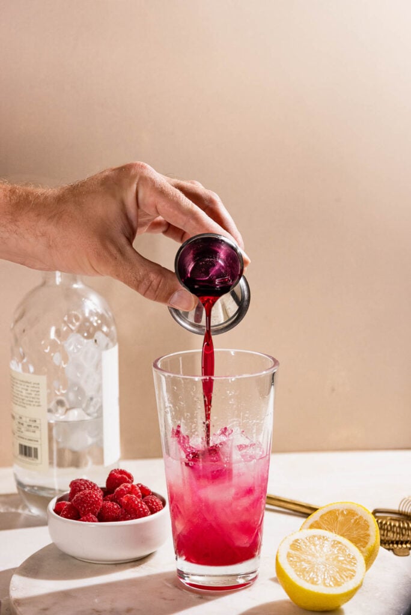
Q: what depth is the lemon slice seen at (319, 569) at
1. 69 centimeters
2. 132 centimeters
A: 1
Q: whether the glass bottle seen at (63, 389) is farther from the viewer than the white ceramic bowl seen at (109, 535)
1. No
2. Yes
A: 2
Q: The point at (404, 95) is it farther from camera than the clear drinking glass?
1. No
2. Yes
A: 2
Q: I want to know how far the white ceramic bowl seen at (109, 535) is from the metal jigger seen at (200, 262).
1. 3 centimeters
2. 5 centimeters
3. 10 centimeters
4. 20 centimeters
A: 4
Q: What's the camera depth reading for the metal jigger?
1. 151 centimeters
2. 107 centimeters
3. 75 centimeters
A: 3
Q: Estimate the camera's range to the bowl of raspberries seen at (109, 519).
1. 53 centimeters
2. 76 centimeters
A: 2
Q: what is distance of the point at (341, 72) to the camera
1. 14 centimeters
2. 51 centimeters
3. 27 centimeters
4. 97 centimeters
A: 4
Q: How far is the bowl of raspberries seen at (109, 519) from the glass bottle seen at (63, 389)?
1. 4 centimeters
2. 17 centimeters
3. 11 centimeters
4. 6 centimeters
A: 2
